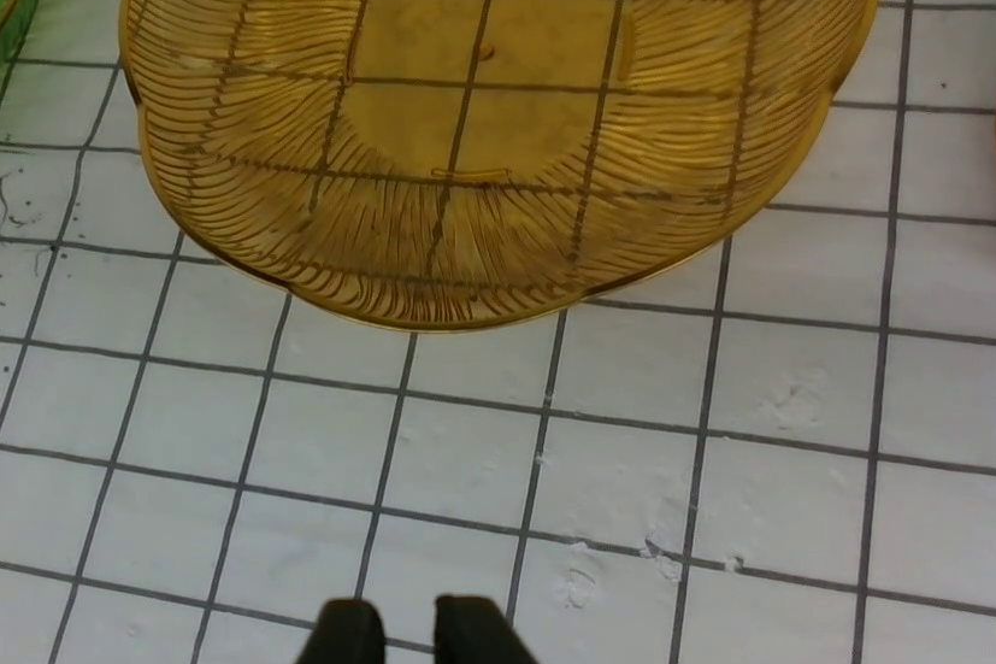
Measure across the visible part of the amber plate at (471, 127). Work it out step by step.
Actual size ≈ 22.0 cm
Edges: (140, 136), (815, 136)
Size in pixels = 815 − 140 = 675 px
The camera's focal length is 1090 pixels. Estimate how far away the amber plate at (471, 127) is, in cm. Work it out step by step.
Distance = focal length × actual size / size in pixels = 1090 × 22.0 / 675 = 35.5 cm
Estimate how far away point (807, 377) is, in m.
0.337
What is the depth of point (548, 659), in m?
0.325
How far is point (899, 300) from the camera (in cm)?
33.8
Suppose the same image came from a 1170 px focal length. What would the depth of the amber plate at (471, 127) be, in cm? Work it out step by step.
Distance = focal length × actual size / size in pixels = 1170 × 22.0 / 675 = 38.1 cm
